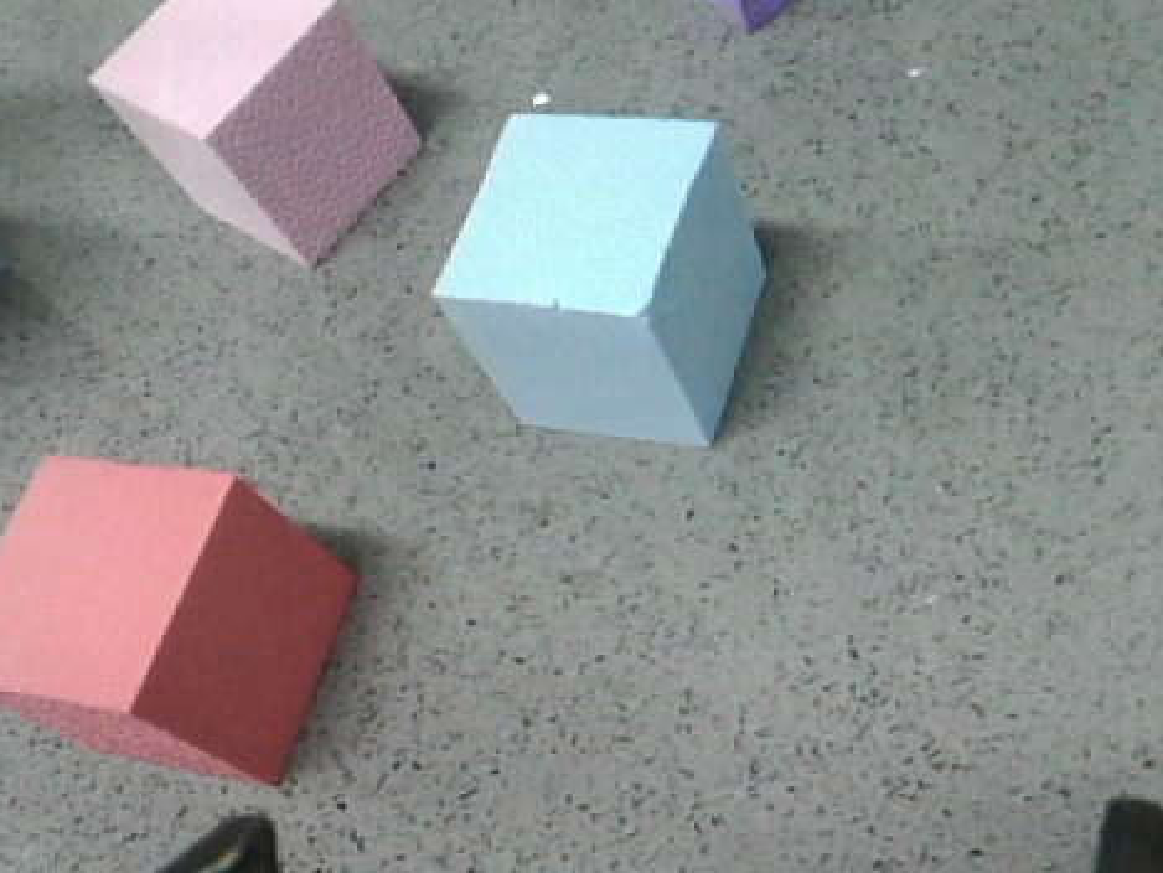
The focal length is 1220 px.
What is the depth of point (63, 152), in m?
0.47
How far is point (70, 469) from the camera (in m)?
0.31
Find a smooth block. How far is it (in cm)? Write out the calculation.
Pixel: (603, 274)
Edge pixels: (581, 429), (620, 116)
Size in the image = sqrt((620 - 581)^2 + (429 - 116)^2) = 315 px
Physical size: about 8.2 cm
Depth = focal length * physical size / size in the image = 1220 * 8.2 / 315 = 31.8 cm
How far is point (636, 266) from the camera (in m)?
0.29
